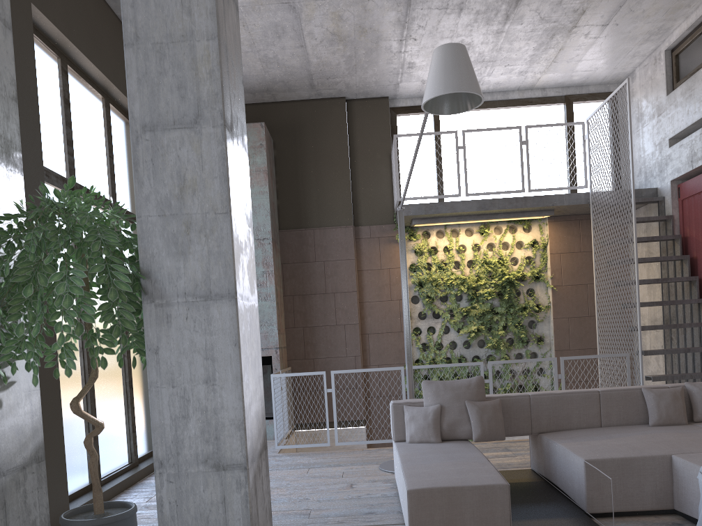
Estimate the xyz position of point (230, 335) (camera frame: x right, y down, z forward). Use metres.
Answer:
(-0.51, 0.31, 2.57)

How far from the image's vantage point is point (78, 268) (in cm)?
253

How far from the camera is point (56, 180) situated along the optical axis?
571 cm

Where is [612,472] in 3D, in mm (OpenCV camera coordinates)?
(1857, 1477, 4164)

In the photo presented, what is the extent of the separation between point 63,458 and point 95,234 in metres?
3.04

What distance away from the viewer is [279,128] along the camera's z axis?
9.89m

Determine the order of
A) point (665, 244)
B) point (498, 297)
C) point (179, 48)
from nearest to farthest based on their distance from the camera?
point (179, 48) < point (665, 244) < point (498, 297)

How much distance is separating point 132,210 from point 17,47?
282 centimetres

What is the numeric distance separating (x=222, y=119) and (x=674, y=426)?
457 cm

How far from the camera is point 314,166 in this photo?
386 inches

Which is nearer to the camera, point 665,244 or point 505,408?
point 505,408

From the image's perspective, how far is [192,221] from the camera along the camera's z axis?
263 centimetres

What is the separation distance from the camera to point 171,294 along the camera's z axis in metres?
2.60

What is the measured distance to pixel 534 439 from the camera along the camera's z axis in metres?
5.44

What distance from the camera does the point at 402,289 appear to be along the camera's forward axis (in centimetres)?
643

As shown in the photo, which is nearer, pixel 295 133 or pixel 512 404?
pixel 512 404

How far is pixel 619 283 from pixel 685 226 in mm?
1293

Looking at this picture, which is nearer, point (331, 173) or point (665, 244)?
point (665, 244)

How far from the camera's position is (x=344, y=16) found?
7.60 m

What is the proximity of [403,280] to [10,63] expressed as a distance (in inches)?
162

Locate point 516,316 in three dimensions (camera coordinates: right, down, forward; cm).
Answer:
(263, 85, 967)

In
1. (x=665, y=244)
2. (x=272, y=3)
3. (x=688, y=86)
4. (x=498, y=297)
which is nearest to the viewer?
(x=272, y=3)

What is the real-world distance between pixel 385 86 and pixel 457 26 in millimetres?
1832
